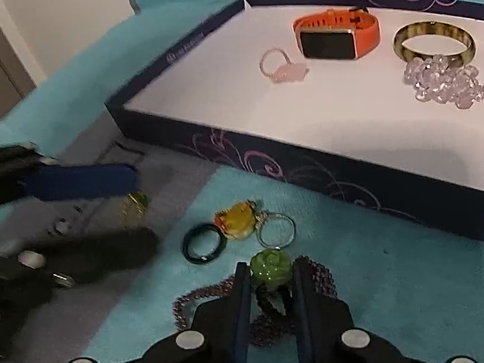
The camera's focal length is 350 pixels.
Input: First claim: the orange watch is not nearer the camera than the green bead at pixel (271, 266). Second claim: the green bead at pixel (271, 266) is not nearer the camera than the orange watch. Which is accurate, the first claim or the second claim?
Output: The first claim
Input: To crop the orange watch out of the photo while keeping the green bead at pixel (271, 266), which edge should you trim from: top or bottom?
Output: Top
